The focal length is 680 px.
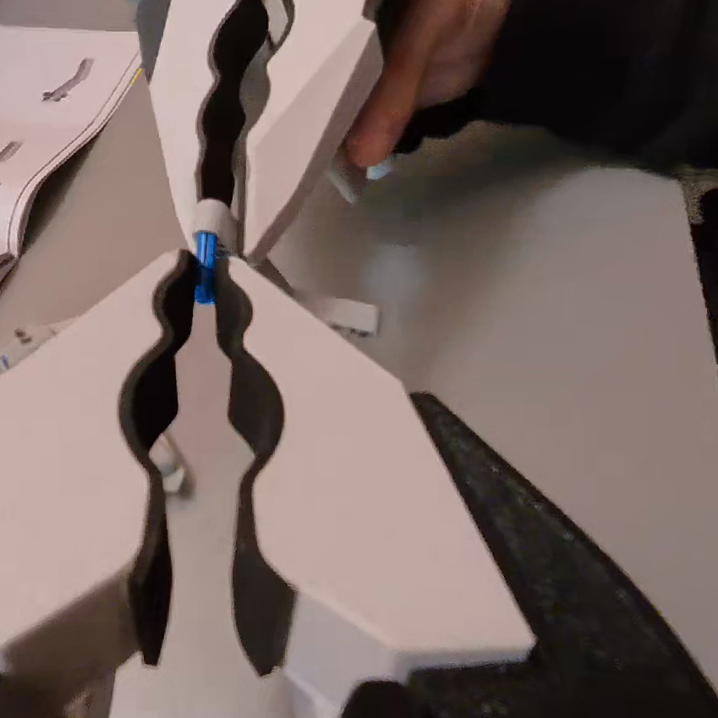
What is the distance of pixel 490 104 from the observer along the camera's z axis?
289mm

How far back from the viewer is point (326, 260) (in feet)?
0.967

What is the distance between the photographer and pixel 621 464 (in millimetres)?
247

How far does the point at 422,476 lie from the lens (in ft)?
0.287

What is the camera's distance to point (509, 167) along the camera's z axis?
0.329 m

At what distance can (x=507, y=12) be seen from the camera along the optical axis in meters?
0.256

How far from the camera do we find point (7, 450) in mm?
78

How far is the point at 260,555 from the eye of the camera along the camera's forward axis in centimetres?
7.3
